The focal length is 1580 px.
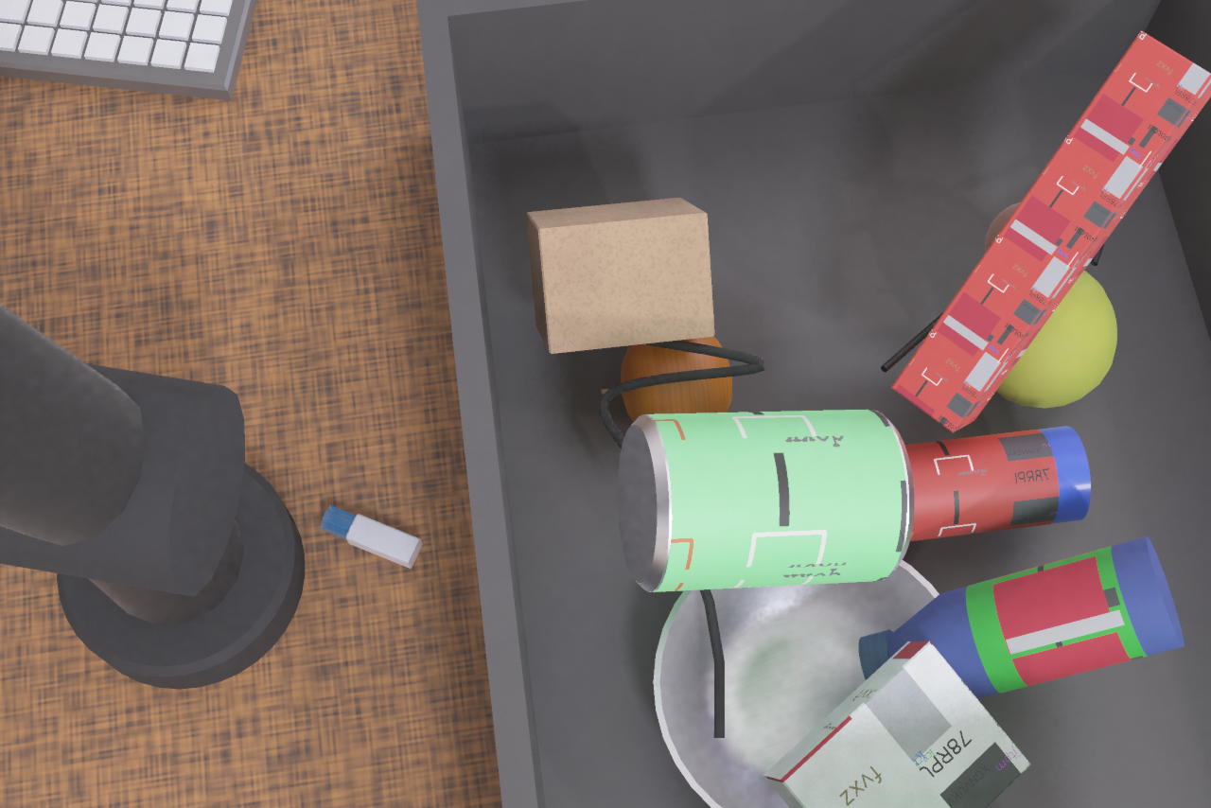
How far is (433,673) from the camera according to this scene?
763 mm

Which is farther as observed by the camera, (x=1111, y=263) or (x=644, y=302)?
(x=1111, y=263)

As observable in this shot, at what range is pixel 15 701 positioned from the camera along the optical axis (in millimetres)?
759

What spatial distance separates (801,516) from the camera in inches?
25.02

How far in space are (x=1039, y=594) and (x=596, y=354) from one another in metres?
0.266

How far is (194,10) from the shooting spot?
891mm

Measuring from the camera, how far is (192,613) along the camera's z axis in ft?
2.400

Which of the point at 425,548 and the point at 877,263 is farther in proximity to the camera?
the point at 877,263

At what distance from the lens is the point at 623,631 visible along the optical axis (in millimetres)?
767

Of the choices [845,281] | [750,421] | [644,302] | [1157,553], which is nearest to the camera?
[750,421]

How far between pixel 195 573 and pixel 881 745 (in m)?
0.291

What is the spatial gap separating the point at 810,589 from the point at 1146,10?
1.187ft

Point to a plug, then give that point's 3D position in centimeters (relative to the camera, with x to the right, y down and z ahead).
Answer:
(372,535), at (-11.5, 6.5, 77.8)

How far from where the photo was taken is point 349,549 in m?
0.787

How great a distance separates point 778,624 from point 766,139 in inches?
10.83

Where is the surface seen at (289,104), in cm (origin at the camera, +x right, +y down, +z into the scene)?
(-17.8, -16.8, 88.6)

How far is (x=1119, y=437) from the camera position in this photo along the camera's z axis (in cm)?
80.4

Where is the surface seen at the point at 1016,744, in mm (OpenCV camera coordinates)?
(194, 161, 746)
